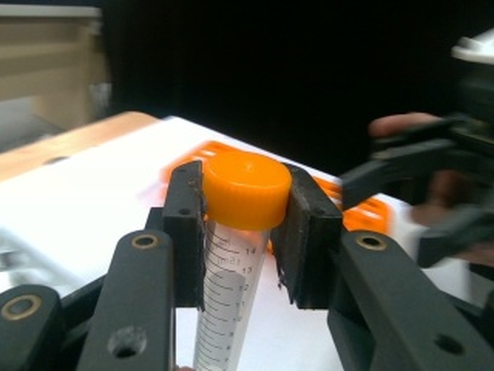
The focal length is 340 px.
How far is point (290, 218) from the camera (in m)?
0.091
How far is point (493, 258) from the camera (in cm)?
23.4
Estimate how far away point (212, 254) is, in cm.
9.9
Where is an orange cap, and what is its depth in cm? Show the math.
Location: (247, 187)
Edges: (203, 182), (288, 200)
Apparent size = √((288 − 203)² + (200 − 182)²) = 87 px
Actual size ≈ 2.4 cm
Distance from the camera = focal length × actual size ÷ apparent size = 340 × 2.4 ÷ 87 = 9.4 cm
